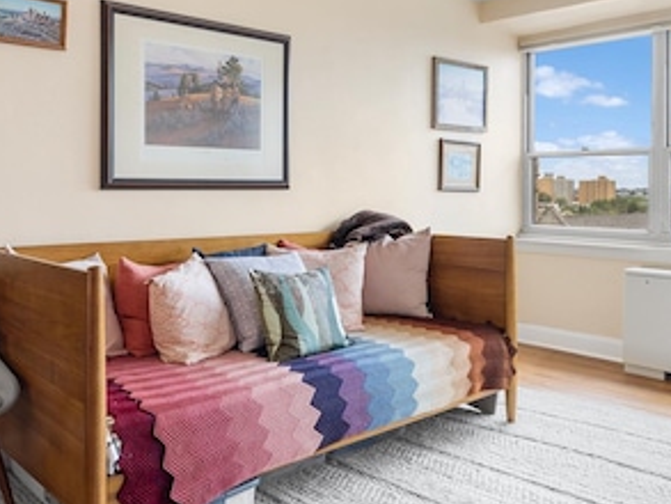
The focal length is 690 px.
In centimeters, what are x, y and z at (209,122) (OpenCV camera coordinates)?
(-58, -61, 328)

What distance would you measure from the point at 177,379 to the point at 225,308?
46cm

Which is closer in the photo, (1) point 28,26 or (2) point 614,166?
(1) point 28,26

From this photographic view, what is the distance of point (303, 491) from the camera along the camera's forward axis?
8.42 ft

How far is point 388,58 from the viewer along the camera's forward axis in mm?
4071

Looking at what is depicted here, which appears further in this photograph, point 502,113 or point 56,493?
point 502,113

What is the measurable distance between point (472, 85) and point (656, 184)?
4.46 ft

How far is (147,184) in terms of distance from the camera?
10.2 feet

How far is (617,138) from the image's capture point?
14.8 ft

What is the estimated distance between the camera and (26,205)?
2.80m

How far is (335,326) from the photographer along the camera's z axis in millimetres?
2848

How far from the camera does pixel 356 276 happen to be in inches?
131

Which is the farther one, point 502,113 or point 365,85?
point 502,113

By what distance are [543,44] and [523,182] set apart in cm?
100

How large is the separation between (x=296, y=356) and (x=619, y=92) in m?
3.11

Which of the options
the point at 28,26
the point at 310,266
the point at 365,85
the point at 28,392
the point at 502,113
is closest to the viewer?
the point at 28,392

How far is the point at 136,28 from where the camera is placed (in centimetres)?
301

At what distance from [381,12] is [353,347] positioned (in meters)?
2.14

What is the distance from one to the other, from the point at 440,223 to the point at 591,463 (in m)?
2.10

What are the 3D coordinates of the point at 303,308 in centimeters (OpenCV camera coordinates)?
(-12, 22, 278)

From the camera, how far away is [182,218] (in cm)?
325

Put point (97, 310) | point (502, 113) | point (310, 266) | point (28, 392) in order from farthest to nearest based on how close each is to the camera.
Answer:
point (502, 113)
point (310, 266)
point (28, 392)
point (97, 310)

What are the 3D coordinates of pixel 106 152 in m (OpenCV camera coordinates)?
(-0.94, -0.42, 2.96)
